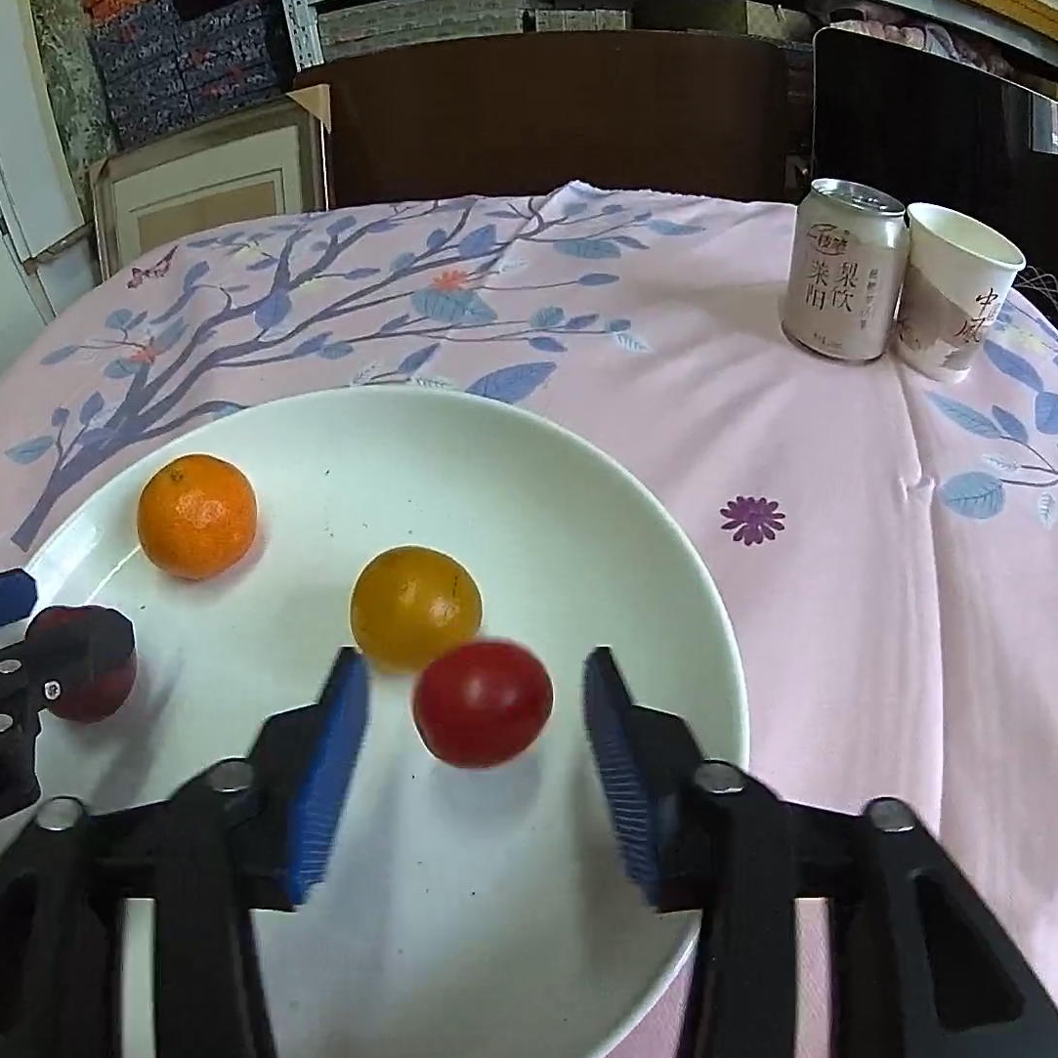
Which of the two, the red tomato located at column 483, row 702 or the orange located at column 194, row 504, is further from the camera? The orange
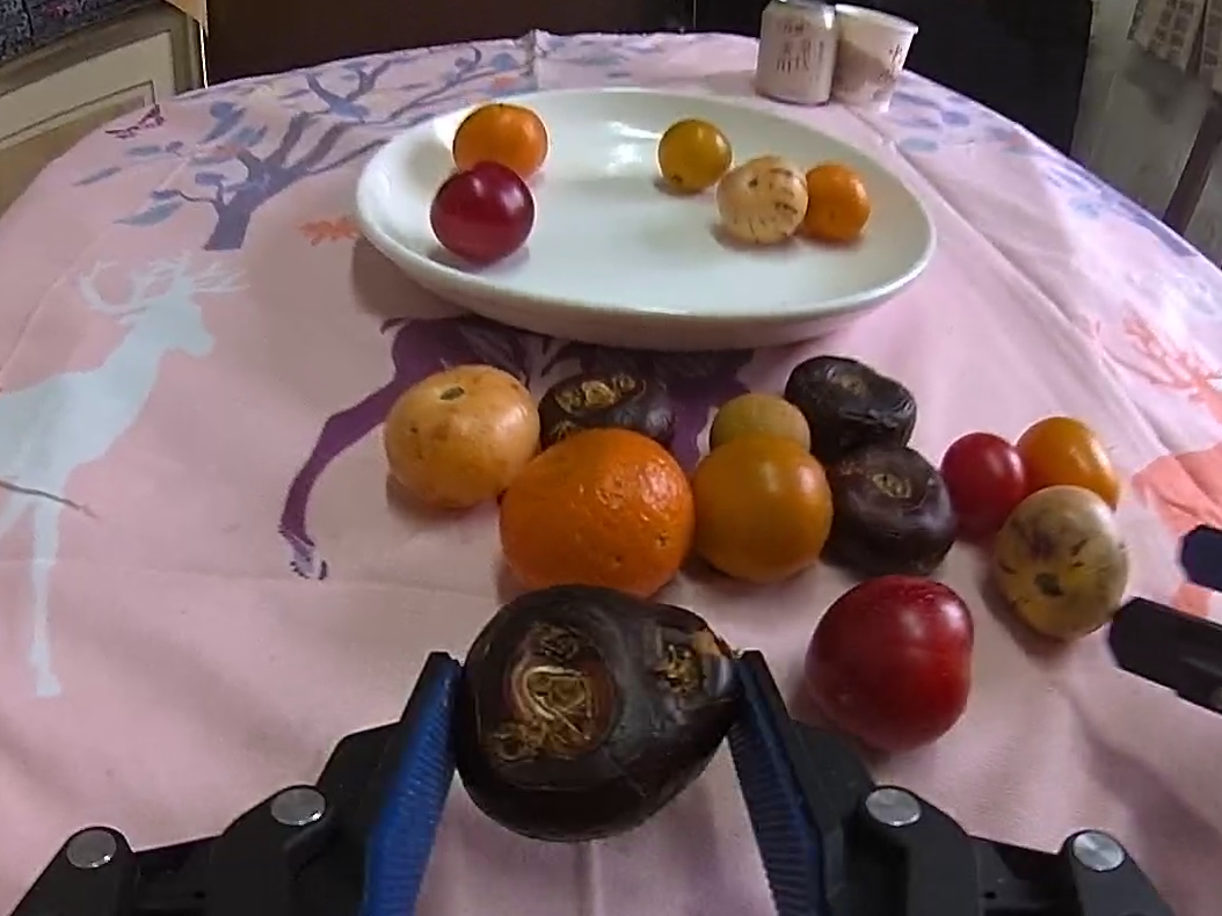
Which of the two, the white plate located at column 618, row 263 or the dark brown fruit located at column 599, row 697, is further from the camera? The white plate
